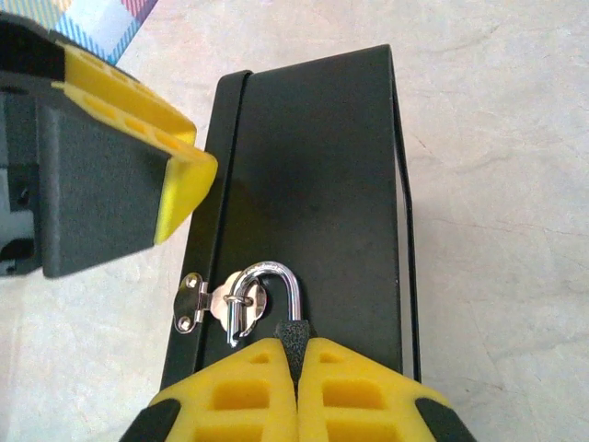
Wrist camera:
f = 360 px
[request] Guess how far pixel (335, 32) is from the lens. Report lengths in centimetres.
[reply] About 42.0 centimetres
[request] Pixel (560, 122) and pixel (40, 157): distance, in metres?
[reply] About 0.346 metres
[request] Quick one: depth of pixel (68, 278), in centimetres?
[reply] About 43.7 centimetres
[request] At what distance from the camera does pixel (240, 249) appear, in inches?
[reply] About 5.5 inches
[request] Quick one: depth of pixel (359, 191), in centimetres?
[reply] About 13.1 centimetres
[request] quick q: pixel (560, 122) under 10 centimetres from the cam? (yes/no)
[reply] No
